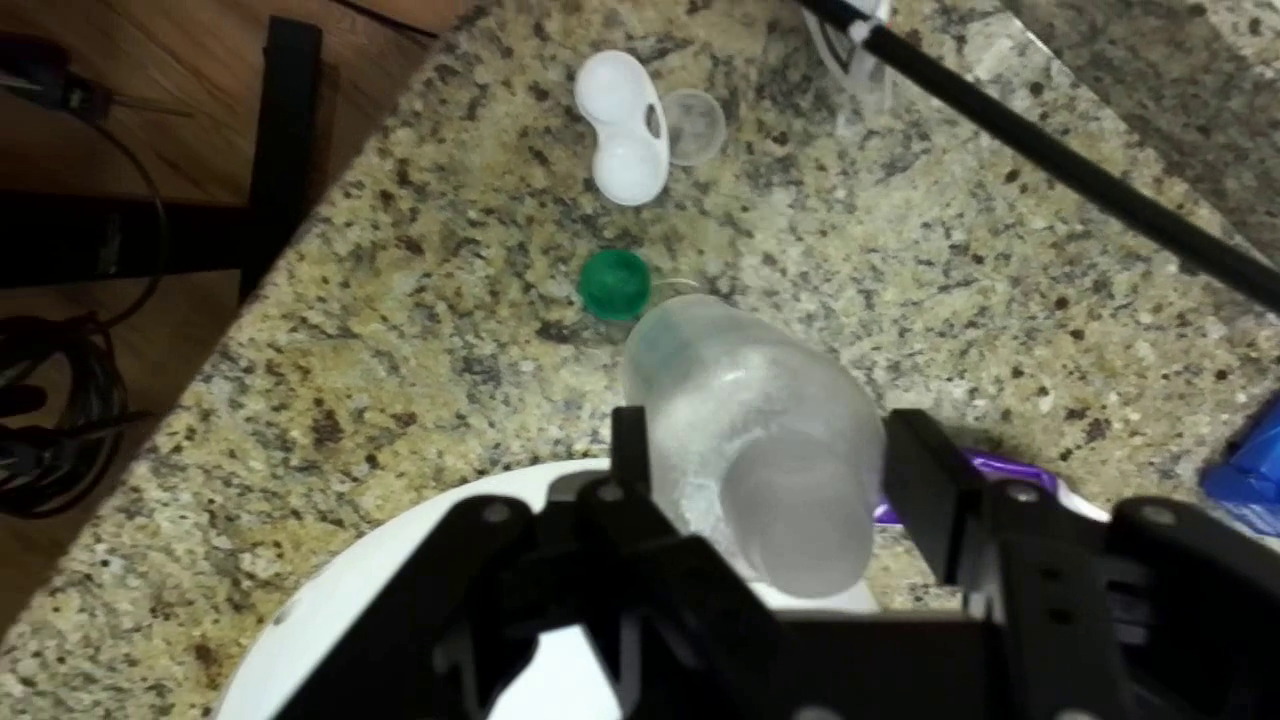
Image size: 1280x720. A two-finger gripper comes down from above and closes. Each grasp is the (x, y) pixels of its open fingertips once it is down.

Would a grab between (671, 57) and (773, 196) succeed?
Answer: No

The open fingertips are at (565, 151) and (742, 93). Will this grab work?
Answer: Yes

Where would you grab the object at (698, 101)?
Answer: [[547, 99], [747, 143]]

